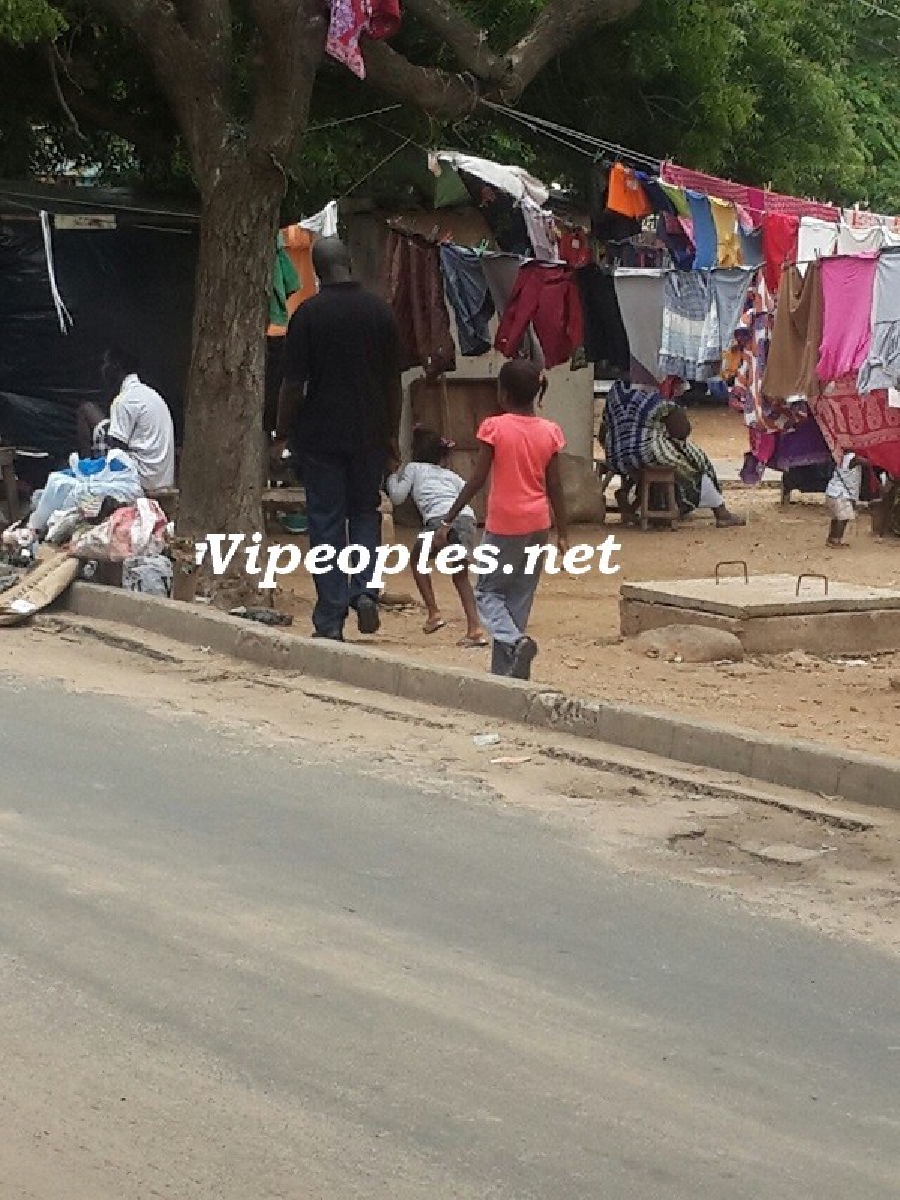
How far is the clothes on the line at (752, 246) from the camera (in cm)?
1519.1
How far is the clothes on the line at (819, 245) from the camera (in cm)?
1460.2
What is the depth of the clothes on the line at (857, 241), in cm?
1475.0
